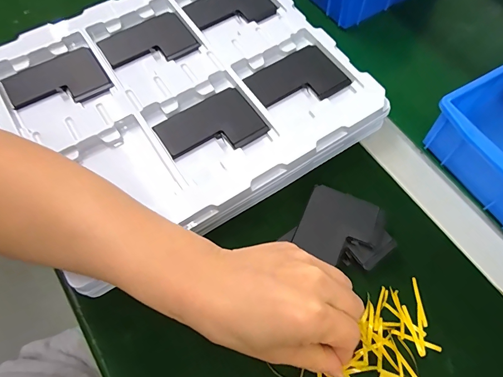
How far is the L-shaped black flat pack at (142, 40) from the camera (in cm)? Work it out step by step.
Endpoints: (108, 62), (188, 29)
Physical size: about 9.2 cm
Size in pixels = sqrt((188 - 108)^2 + (62 - 29)^2) = 87 px
Focal length: about 340 px
Distance = focal length * physical size / size in pixels = 340 * 9.2 / 87 = 36.0 cm
